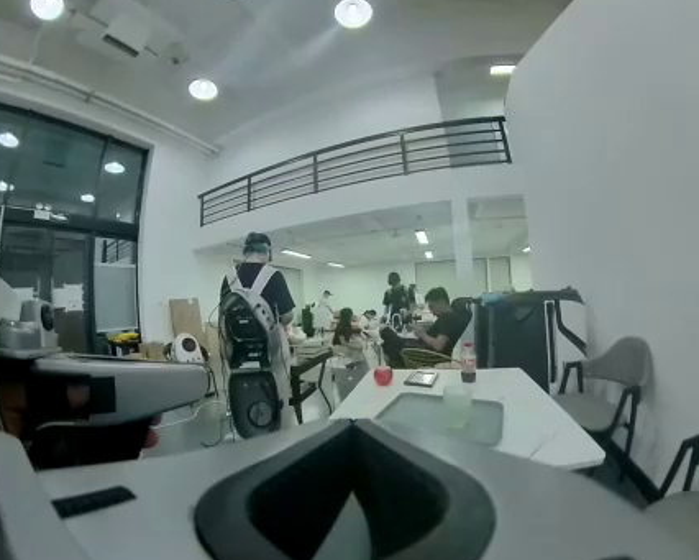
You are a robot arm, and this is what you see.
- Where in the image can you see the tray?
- (414, 416)
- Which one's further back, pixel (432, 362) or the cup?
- Pixel (432, 362)
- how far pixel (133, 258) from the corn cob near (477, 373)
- No corn cob in view
